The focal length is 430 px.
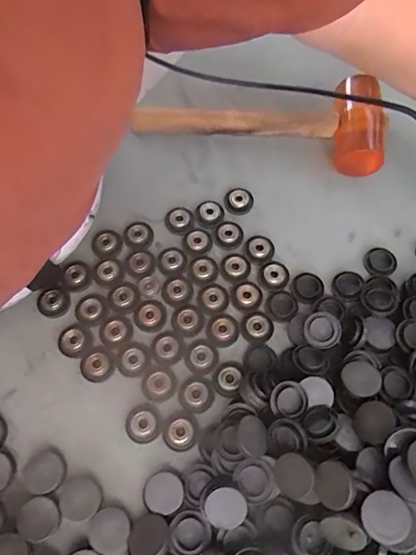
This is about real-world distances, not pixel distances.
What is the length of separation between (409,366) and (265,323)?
0.441 feet

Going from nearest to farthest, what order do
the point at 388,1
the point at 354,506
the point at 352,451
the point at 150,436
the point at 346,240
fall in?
the point at 388,1
the point at 354,506
the point at 352,451
the point at 150,436
the point at 346,240

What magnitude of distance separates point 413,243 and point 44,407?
41.2cm

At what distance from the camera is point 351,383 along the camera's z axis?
0.365m

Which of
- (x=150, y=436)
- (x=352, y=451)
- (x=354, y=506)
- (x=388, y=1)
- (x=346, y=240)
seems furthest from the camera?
(x=346, y=240)

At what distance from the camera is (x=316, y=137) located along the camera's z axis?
19.76 inches

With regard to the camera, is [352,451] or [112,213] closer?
[352,451]

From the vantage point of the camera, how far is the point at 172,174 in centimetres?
50.6

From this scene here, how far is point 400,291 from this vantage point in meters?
0.434

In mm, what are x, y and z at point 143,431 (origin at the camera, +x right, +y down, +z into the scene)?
(-58, 138, 385)

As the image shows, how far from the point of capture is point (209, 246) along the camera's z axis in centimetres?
47.0

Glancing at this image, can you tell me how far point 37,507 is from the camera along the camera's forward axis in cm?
35.4

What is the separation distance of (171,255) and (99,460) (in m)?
0.207

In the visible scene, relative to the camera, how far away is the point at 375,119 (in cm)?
48.1

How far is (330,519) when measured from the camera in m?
0.317

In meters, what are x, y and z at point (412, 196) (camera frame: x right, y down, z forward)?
(0.232, -0.092, 0.489)

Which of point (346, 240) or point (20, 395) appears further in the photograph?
point (346, 240)

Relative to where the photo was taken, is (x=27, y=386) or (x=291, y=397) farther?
(x=27, y=386)

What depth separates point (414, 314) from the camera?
40.4 cm

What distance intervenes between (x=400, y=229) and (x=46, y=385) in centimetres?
40.2

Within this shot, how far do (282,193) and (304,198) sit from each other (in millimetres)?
26

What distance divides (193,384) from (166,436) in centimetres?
5.1

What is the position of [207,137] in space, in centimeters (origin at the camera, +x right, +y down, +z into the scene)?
(0.0, -17.0, 52.6)
